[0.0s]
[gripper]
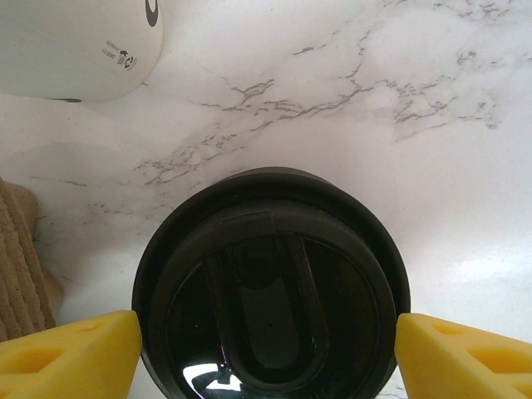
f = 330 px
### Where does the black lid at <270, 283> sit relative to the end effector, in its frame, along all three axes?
0.1 centimetres right, 1.4 centimetres up and 0.2 centimetres forward

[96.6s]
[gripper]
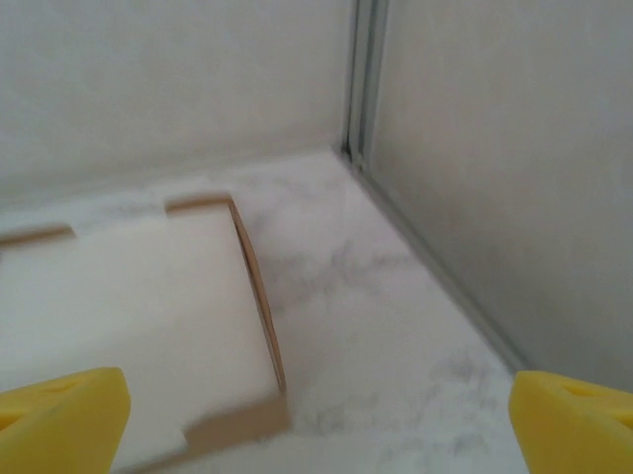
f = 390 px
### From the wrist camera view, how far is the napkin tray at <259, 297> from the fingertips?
21.1 centimetres

